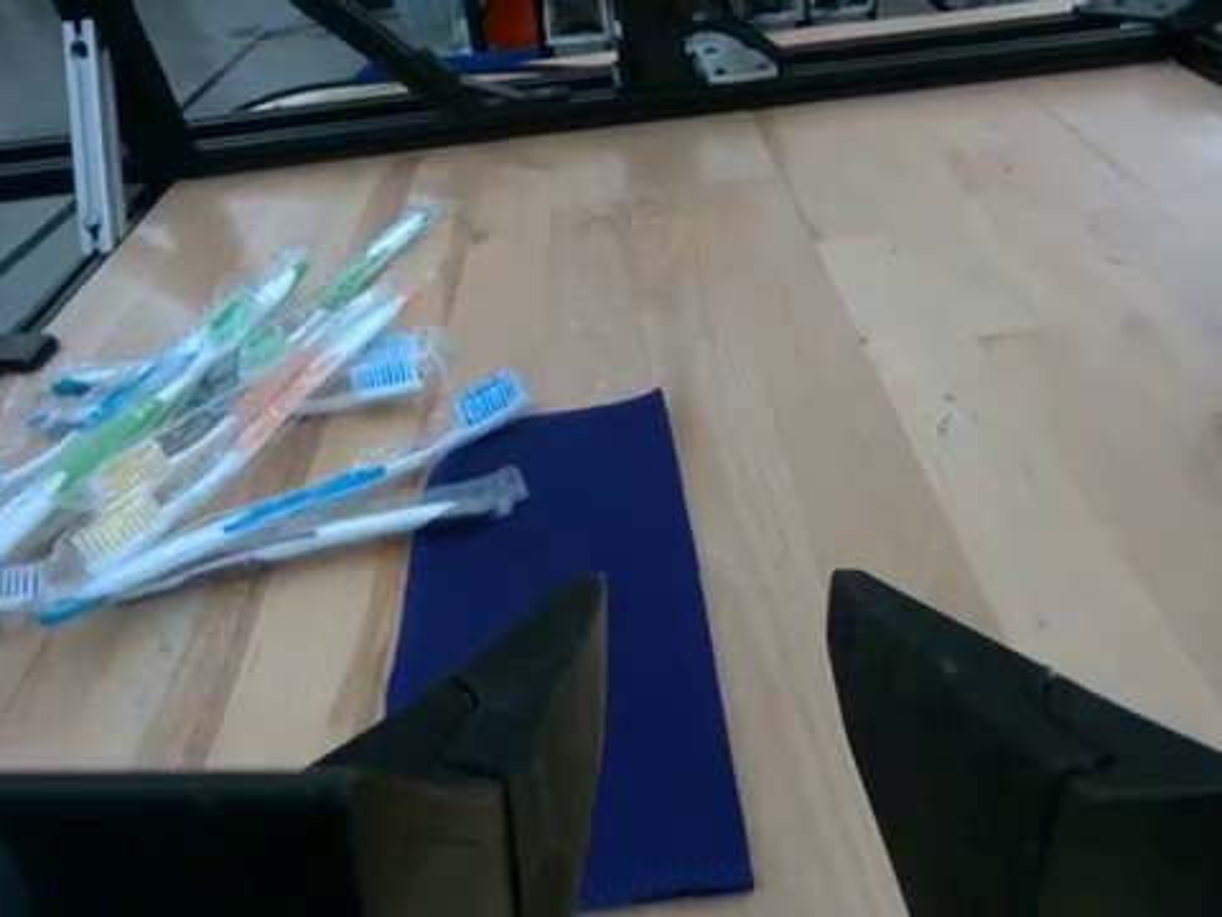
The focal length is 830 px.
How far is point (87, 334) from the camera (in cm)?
43.3
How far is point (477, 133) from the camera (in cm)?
58.5
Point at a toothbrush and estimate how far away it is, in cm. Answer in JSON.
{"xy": [492, 403], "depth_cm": 33.0}
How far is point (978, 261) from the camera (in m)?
0.40
